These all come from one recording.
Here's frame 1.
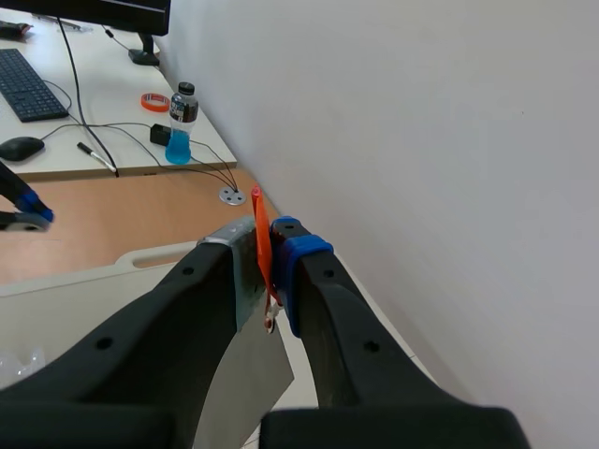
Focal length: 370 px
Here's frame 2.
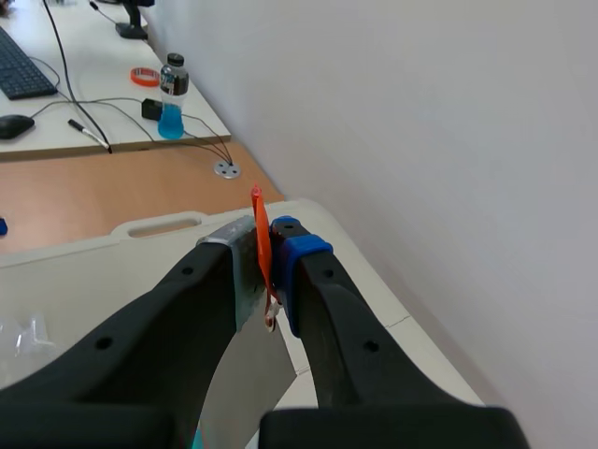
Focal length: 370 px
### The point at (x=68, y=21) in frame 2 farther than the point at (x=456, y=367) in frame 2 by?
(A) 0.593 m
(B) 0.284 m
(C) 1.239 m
(A)

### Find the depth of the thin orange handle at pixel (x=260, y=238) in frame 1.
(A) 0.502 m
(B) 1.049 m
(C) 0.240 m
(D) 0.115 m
(D)

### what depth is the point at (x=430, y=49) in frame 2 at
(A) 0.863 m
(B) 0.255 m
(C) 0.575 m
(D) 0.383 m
(C)

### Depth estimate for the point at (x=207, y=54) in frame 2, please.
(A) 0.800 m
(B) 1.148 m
(B)

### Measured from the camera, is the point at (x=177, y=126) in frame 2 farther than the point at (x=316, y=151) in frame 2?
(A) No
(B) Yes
(B)

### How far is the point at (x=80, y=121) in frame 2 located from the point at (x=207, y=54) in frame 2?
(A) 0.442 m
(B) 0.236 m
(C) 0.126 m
(A)

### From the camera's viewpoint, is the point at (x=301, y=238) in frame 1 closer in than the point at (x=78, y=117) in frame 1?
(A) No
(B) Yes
(B)

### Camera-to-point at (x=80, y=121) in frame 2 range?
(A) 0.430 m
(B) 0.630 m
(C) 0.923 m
(C)

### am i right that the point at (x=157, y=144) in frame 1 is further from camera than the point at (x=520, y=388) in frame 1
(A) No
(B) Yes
(B)

